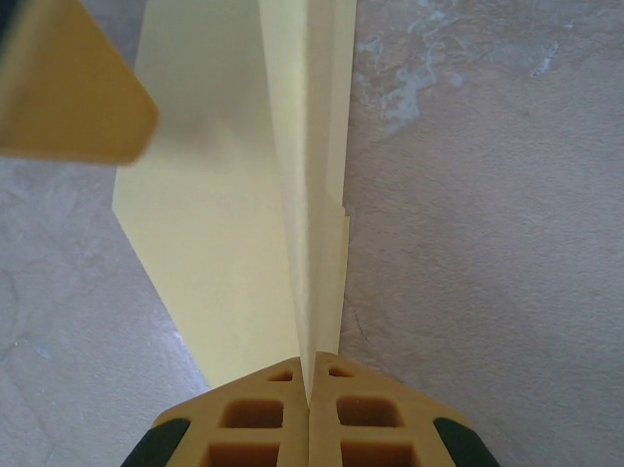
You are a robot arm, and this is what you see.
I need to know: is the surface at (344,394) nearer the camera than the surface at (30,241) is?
Yes.

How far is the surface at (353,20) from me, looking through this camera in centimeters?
Roughly 14.0 centimetres from the viewpoint.

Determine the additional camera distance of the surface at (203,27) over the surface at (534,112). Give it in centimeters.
That's about 4.5 centimetres.

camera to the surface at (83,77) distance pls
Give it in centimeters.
Its depth is about 7.8 centimetres.

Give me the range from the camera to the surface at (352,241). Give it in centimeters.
The surface at (352,241) sits about 12.5 centimetres away.

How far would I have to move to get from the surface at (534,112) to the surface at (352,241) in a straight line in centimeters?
Close to 6.6 centimetres.

